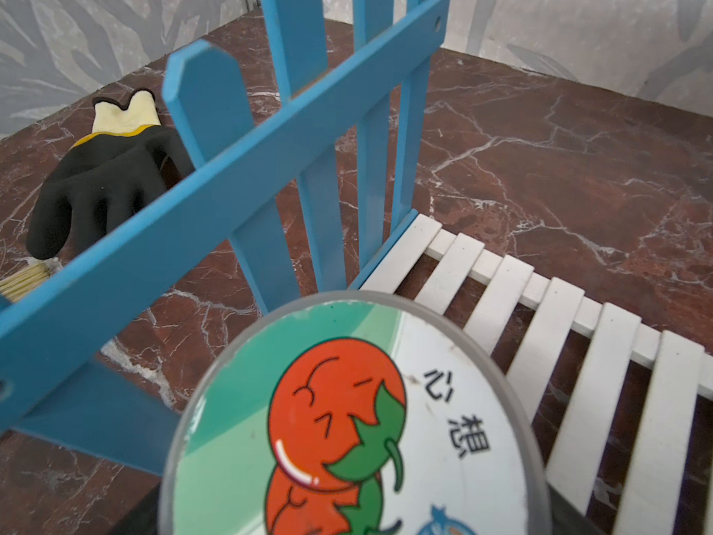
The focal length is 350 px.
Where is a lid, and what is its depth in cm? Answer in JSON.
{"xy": [357, 467], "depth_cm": 6.9}
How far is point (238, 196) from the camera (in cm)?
10.3
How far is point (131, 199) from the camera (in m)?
0.279
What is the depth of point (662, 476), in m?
0.158
